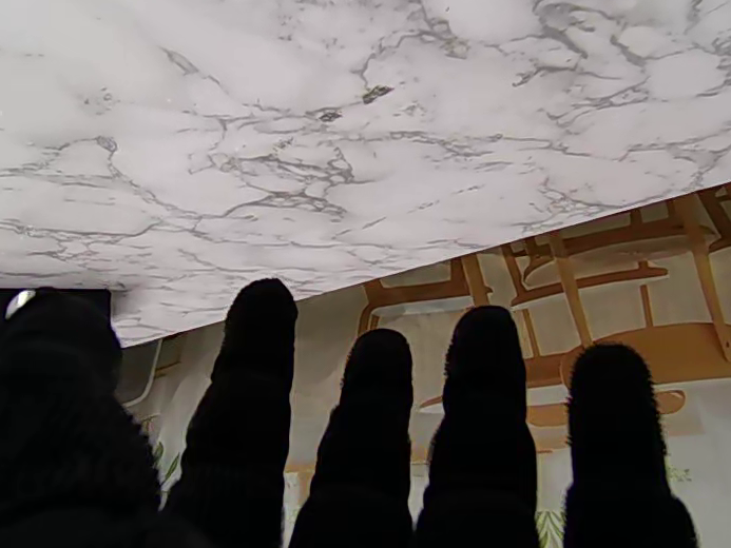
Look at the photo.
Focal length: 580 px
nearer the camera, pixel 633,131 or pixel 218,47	pixel 218,47
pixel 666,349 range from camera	58.6 cm
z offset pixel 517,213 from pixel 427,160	10.7 cm
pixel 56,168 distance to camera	26.8 cm
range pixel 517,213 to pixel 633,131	12.1 cm
